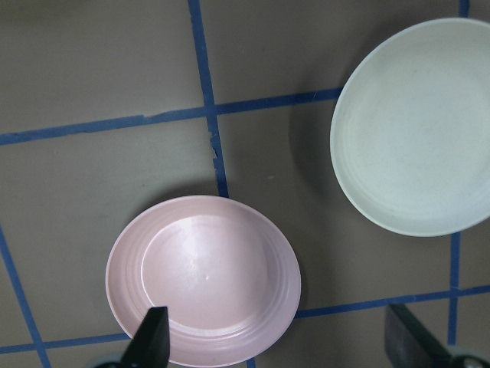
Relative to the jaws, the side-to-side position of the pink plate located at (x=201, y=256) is 6.0 centimeters to the left.
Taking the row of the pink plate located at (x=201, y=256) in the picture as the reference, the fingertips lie below it.
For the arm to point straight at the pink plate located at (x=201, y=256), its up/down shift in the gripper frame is 3.8 centimeters down.
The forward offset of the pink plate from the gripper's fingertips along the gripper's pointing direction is 20.5 centimeters.
